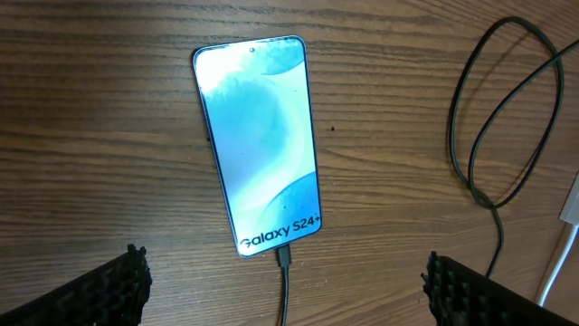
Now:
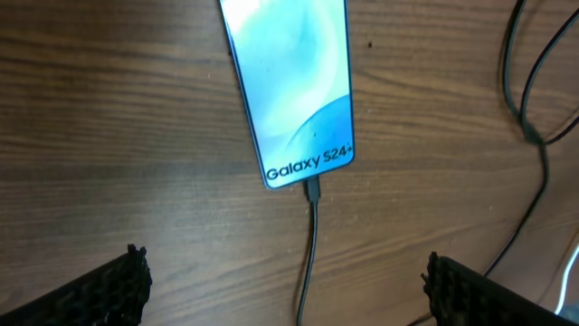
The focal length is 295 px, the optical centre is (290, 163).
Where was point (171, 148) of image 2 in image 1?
[150, 222]
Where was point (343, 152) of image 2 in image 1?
[311, 221]
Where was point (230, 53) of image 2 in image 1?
[208, 139]
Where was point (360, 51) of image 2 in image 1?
[324, 133]
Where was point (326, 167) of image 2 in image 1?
[295, 235]
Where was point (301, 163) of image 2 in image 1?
[272, 232]
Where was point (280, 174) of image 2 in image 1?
[252, 243]
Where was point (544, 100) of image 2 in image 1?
[489, 168]
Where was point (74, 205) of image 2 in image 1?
[49, 278]
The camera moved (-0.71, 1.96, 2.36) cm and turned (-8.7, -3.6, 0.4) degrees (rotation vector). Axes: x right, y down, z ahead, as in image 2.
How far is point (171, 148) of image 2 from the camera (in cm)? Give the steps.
Match in image 1: (150, 222)
Lens distortion: small
Corrected for the turn = (150, 222) rotated by (8.7, 3.6, -0.4) degrees = (175, 176)
Shift in y = 176 - 148 = 28 px
Pixels from centre = 176 - 163 = 13 px
Depth = (focal length * move down - pixels from centre * move ahead) / shift = (295 * 1.96 - 13 * 2.36) / 28 = (578.2 - 30.68) / 28 = 547.52 / 28 = 19.6 cm
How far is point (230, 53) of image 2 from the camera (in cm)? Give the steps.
Match in image 1: (208, 139)
Lens distortion: small
Corrected for the turn = (208, 139) rotated by (8.7, 3.6, -0.4) degrees = (226, 94)
Shift in y = 94 - 53 = 41 px
Pixels from centre = 94 - 163 = -69 px
Depth = (focal length * move down - pixels from centre * move ahead) / shift = (295 * 1.96 - (-69) * 2.36) / 41 = (578.2 - (-162.84)) / 41 = 741.04 / 41 = 18.1 cm
